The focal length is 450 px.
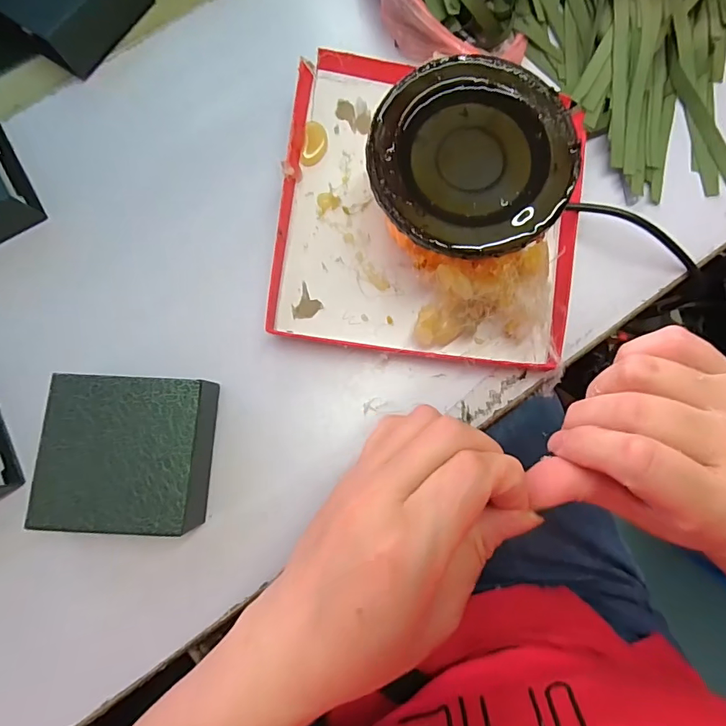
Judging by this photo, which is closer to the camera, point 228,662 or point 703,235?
point 228,662

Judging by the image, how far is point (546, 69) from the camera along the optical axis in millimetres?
331

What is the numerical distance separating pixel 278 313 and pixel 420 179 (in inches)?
5.11

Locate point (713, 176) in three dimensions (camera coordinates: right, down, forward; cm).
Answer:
(25.7, -13.7, 31.3)

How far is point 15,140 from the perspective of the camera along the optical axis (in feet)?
1.148

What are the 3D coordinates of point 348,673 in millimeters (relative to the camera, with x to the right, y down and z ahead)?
(-5, 118, 183)

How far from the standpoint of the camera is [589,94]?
0.308 m

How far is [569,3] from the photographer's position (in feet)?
1.081

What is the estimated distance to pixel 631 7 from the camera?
0.994ft

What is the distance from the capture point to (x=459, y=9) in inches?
12.33

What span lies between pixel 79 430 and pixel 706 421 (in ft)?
1.056

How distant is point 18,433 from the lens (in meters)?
0.324

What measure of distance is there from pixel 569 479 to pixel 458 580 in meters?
0.064

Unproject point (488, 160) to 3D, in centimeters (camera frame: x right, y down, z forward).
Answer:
(7.3, -11.7, 25.1)

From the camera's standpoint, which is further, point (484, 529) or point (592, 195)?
point (592, 195)

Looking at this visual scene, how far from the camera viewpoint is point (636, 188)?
1.017 ft

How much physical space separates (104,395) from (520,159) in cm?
28.0

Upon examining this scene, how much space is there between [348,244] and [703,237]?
0.845 ft

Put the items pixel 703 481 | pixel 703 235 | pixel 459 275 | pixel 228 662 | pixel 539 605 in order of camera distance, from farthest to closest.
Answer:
1. pixel 539 605
2. pixel 703 235
3. pixel 459 275
4. pixel 228 662
5. pixel 703 481

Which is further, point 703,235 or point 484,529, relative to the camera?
point 703,235

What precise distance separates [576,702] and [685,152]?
0.361 meters

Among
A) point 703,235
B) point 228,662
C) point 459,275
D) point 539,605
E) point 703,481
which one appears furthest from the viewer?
point 539,605

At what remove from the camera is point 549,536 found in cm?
40.0
